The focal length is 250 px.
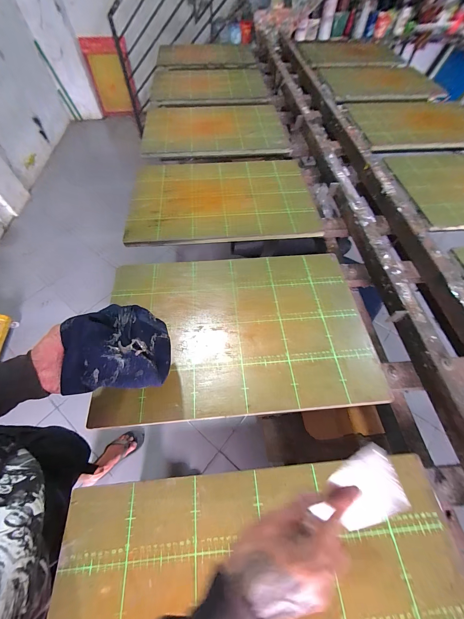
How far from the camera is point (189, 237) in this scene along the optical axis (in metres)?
0.718

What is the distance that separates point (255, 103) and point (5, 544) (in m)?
1.481

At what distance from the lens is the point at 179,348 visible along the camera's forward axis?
0.553 metres

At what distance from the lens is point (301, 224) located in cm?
76.1

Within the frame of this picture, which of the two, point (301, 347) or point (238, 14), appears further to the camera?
point (238, 14)

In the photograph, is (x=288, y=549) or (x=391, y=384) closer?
(x=288, y=549)

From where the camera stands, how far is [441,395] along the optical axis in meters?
0.475

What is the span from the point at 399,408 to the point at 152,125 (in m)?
1.332

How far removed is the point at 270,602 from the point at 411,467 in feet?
1.156

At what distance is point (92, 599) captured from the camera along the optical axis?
348mm

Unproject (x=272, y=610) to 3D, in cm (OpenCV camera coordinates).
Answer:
(3.5, 26.6, 22.2)

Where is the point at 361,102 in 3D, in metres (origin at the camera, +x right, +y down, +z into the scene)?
(0.569, -0.905, 1.102)

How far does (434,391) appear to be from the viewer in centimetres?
48.7

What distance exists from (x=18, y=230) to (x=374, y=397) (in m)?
2.410

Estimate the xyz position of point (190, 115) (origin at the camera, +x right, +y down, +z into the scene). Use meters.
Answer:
(-0.174, -0.820, 1.065)

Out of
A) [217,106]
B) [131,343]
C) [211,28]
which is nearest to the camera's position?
[131,343]

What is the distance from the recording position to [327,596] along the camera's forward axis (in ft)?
0.756

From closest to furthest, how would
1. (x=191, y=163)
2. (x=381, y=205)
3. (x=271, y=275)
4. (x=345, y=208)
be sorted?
1. (x=271, y=275)
2. (x=345, y=208)
3. (x=381, y=205)
4. (x=191, y=163)

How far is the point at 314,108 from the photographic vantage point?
3.666 ft

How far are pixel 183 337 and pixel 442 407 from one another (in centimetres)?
52.7

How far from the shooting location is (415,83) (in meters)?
1.124

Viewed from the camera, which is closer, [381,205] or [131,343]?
[131,343]

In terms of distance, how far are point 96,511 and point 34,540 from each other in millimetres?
139
